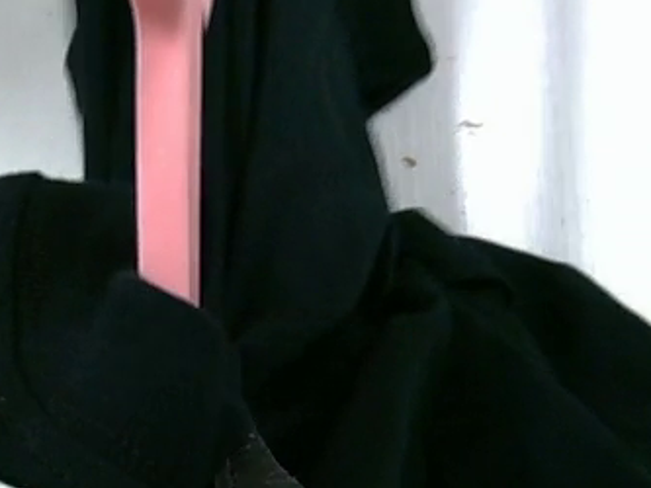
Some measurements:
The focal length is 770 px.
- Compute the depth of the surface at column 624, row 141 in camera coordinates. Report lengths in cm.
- Approximately 30.6 centimetres.
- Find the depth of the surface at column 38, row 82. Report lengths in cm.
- Approximately 36.1 centimetres.
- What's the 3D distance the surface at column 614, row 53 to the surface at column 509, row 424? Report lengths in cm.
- Roughly 14.8 centimetres in a straight line.
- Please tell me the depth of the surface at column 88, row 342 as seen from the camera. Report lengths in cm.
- Depth: 11.2 centimetres.
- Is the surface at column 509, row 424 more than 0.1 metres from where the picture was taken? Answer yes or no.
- yes
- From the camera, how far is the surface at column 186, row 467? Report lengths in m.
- Roughly 0.102 metres from the viewpoint.
